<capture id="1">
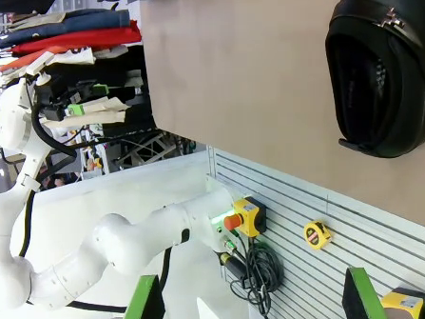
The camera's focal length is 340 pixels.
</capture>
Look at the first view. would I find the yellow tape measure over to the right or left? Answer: Right.
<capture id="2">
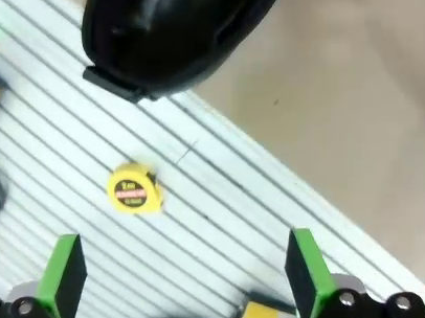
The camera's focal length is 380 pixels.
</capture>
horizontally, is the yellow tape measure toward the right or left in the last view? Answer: Left.
